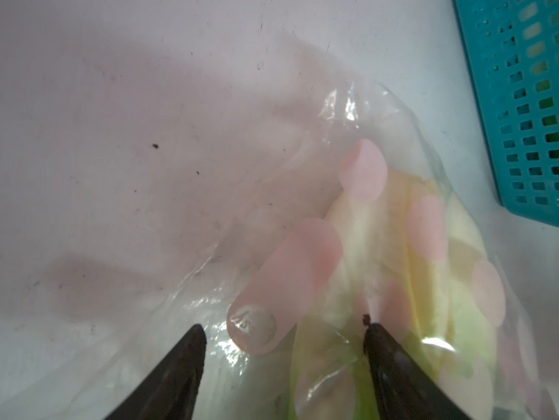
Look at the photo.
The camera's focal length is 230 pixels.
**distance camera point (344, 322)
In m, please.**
Somewhere near 0.096m.

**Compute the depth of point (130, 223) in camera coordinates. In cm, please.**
Roughly 11.8cm.

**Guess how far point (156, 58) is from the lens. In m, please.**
That's 0.118m.

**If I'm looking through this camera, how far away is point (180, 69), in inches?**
Roughly 4.8in from the viewpoint.

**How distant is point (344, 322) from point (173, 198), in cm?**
Somewhere around 9.8cm.

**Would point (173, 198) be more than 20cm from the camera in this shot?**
No

